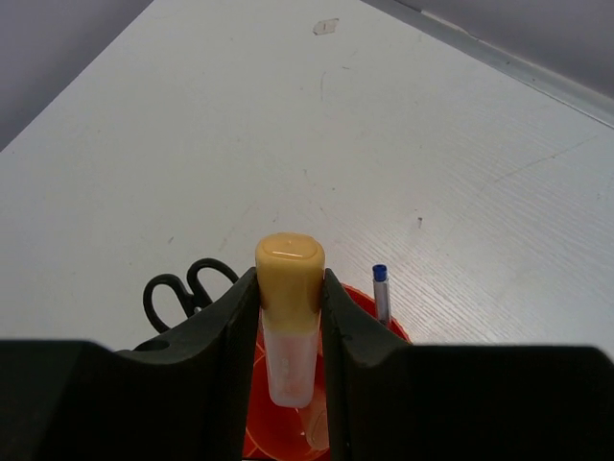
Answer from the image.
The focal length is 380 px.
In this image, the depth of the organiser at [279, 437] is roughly 0.213 m.
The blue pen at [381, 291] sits 0.226 m from the camera.
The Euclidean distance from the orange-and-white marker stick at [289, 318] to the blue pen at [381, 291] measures 0.102 m.
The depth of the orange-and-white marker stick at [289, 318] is 0.138 m.
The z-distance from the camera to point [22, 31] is 0.494 m.
